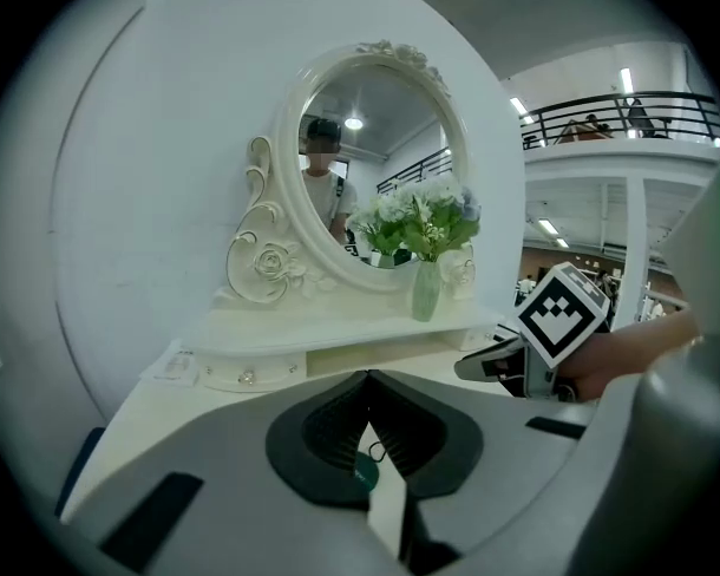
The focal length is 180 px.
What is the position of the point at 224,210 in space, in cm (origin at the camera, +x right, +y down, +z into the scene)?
(-26.8, -15.2, 28.8)

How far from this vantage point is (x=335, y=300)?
376 mm

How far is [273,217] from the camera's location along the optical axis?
28.5 cm

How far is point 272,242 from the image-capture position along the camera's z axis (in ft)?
0.975

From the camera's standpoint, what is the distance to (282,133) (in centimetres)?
24.6

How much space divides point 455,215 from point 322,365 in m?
0.384

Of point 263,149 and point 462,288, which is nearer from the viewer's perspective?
point 263,149

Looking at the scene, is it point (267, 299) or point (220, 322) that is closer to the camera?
point (220, 322)

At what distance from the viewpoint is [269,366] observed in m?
0.231

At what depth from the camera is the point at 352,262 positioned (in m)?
0.358

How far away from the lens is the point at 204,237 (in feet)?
0.931

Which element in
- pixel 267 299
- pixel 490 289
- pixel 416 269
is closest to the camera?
pixel 267 299

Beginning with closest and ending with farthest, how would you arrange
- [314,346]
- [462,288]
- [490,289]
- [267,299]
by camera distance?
[314,346] → [267,299] → [462,288] → [490,289]

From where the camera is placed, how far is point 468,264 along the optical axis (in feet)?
1.653

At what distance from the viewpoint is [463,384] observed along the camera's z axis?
0.295 metres

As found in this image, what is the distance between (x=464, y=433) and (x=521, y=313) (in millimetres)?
148

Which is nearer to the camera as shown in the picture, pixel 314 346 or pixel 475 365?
pixel 475 365

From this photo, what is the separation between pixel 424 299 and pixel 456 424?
0.314m

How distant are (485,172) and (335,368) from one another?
767 millimetres

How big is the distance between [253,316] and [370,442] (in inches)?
11.05

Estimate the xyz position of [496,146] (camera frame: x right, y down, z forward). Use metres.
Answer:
(0.560, -0.582, 0.506)

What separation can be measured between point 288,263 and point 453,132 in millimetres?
602

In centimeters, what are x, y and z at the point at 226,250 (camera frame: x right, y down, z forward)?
(-26.8, -7.4, 30.5)
